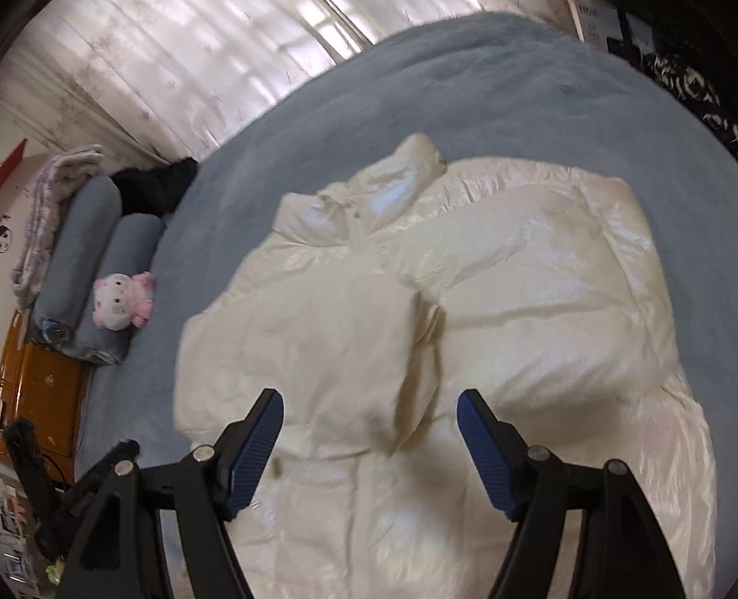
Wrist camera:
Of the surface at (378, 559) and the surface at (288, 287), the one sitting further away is the surface at (288, 287).
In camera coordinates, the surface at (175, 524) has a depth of thirty-one centimetres.
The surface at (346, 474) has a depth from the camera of twenty-two centimetres.
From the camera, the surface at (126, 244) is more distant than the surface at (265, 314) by fifty-three centimetres.
